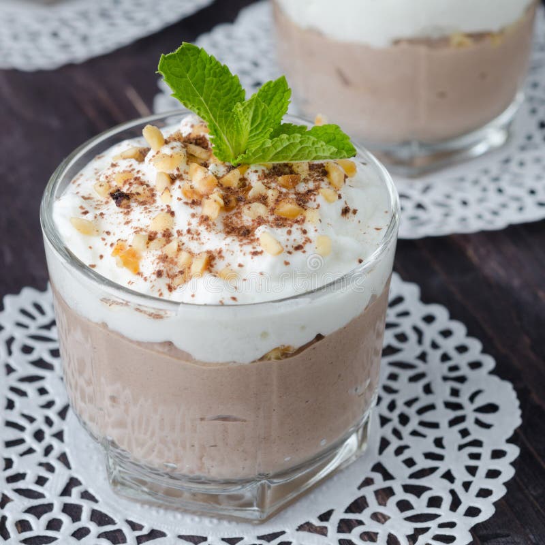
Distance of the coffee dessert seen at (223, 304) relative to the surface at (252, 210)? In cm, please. Taking depth into account, the surface at (252, 210) and the coffee dessert seen at (223, 304) are 3.0 cm apart.
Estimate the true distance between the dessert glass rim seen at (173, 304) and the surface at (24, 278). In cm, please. The dessert glass rim seen at (173, 304) and the surface at (24, 278) are 13.5 cm apart.
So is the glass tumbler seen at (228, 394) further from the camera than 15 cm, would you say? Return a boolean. true
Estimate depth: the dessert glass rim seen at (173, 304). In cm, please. The camera sees the dessert glass rim seen at (173, 304) at a depth of 31.5 cm.
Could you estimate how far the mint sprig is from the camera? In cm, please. The mint sprig is at a depth of 34.9 cm.
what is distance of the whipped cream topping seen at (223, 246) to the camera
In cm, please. The distance between the lens and the whipped cream topping seen at (223, 246) is 32.7 cm.
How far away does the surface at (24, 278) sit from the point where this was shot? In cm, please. The range from the camera to the surface at (24, 278) is 43.8 cm.
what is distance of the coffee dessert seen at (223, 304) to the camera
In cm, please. The estimated depth of the coffee dessert seen at (223, 304) from the camera is 31.5 cm.
